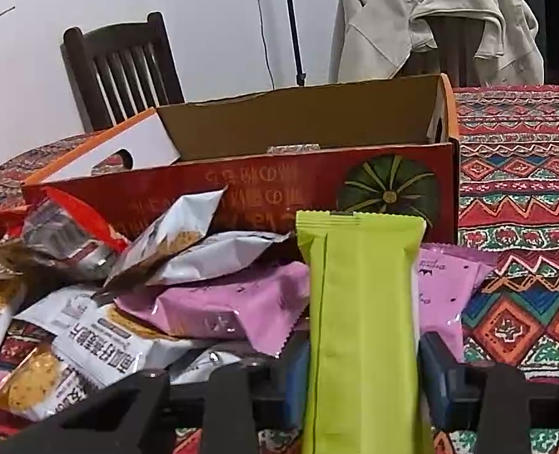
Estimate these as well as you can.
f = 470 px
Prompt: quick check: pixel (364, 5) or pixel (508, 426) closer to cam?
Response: pixel (508, 426)

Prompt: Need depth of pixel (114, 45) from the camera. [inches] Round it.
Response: around 42 inches

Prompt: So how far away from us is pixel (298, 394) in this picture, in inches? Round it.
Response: around 4 inches

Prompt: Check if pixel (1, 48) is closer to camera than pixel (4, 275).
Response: no

